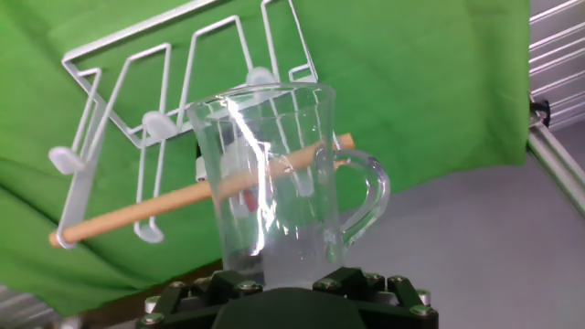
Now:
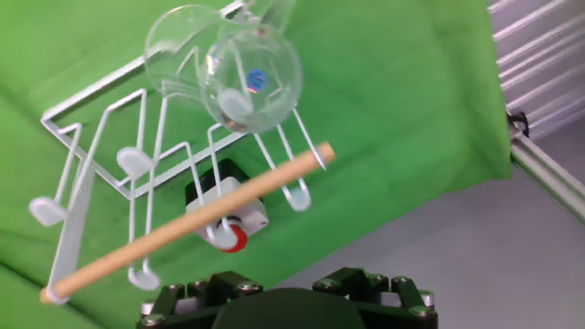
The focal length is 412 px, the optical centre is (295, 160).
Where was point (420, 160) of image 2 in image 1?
[438, 134]
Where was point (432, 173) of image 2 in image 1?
[444, 148]
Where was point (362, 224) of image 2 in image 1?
[356, 178]
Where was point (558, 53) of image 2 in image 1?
out of view
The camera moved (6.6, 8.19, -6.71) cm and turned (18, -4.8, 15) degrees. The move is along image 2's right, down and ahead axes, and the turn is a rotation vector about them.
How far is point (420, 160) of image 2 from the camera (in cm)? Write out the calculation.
Match in image 1: (438, 134)
Lens distortion: small
Corrected for the turn = (438, 134) rotated by (-18, 4.8, -15) degrees = (485, 222)
Shift in x = 485 − 420 = 65 px
Pixels from centre = 485 − 295 = 190 px
Depth = (focal length × move right − pixels from centre × move ahead) / shift = (412 × 6.6 − 190 × (-6.71)) / 65 = (2719.2 − (-1274.9)) / 65 = 3994.1 / 65 = 61.4 cm
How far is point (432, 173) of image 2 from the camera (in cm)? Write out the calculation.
Match in image 1: (444, 148)
Lens distortion: small
Corrected for the turn = (444, 148) rotated by (-18, 4.8, -15) degrees = (497, 235)
Shift in x = 497 − 432 = 65 px
Pixels from centre = 497 − 295 = 202 px
Depth = (focal length × move right − pixels from centre × move ahead) / shift = (412 × 6.6 − 202 × (-6.71)) / 65 = (2719.2 − (-1355.42)) / 65 = 4074.62 / 65 = 62.7 cm
